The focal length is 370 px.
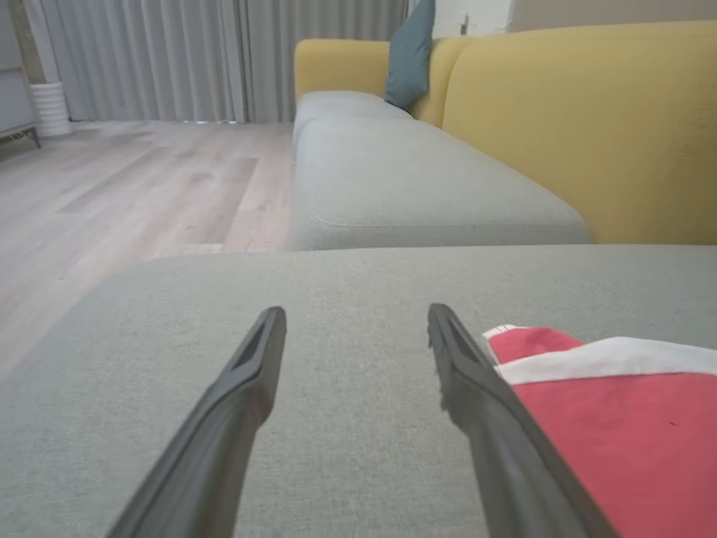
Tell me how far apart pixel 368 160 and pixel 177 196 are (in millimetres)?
1156

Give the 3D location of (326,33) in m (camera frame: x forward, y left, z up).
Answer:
(3.269, 0.287, 2.078)

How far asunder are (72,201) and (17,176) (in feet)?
2.002

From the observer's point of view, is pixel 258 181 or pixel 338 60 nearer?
pixel 258 181

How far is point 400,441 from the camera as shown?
218 millimetres

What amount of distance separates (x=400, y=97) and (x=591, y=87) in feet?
4.075

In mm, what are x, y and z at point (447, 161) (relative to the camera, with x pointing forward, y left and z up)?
(896, -214, 261)

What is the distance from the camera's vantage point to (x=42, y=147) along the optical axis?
2356 millimetres

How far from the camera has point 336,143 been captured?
1.031 meters

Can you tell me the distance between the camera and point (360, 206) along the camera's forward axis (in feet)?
2.135

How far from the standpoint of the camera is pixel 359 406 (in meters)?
0.239

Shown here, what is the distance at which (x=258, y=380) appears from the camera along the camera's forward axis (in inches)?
3.09

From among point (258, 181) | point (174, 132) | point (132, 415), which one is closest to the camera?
point (132, 415)

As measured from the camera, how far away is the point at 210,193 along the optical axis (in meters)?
1.704

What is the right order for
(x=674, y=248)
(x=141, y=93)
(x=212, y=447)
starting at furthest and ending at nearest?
(x=141, y=93)
(x=674, y=248)
(x=212, y=447)

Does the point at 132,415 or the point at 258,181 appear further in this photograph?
the point at 258,181

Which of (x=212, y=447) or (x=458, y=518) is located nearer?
(x=212, y=447)

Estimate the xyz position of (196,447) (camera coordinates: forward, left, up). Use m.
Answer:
(0.061, 0.028, -0.031)

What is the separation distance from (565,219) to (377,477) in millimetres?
651

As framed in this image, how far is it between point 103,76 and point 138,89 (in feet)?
0.976

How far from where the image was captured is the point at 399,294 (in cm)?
35.7

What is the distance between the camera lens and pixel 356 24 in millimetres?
3264

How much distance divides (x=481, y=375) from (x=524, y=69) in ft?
3.774
